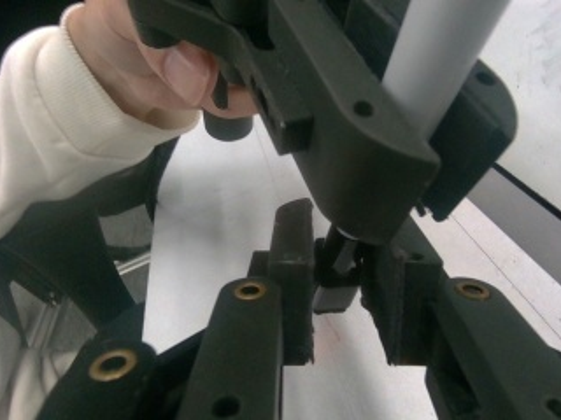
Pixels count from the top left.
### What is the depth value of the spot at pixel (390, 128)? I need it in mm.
47

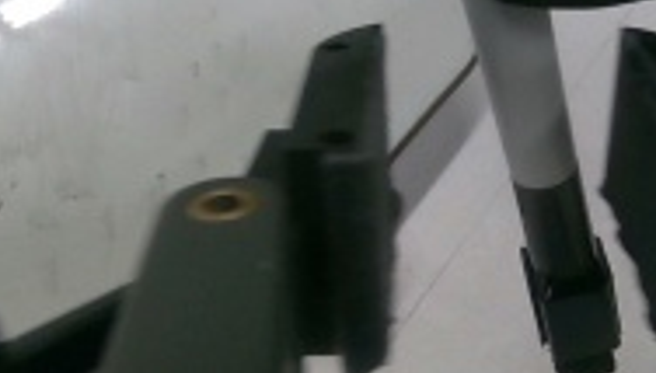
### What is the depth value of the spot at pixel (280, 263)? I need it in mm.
76

